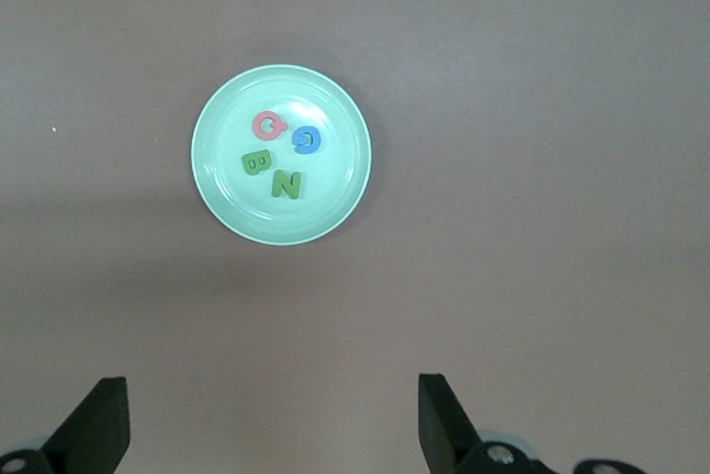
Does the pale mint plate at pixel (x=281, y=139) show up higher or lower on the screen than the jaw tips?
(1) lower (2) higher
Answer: 2
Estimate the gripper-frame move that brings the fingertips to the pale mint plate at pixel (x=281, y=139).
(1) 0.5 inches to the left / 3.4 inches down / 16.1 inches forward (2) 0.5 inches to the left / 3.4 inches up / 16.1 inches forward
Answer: 2
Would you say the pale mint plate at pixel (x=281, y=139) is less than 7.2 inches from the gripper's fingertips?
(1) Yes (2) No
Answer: 2
